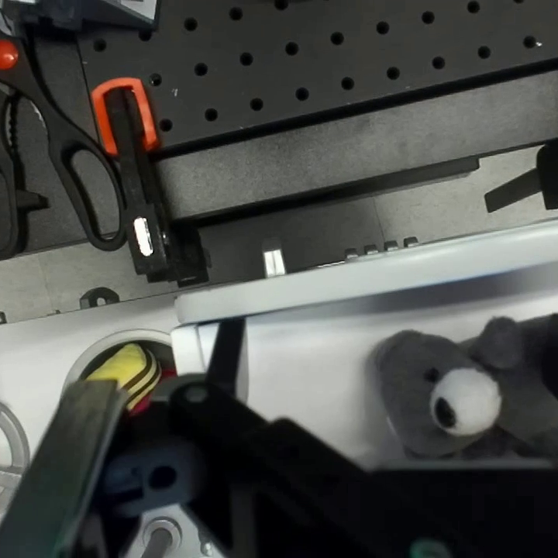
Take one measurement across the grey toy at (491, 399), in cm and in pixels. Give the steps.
True size ≈ 4.6 cm
Endpoints: (388, 414), (548, 392)
Size in pixels = √((548 − 388)² + (414 − 392)²) = 162 px
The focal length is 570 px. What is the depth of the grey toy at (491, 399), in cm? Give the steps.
Depth = focal length × true size / size in pixels = 570 × 4.6 / 162 = 16.2 cm
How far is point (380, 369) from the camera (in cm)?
18.6
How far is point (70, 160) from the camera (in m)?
0.32
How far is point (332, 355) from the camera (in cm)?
19.3
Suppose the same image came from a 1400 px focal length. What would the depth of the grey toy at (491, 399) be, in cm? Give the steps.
Depth = focal length × true size / size in pixels = 1400 × 4.6 / 162 = 39.8 cm
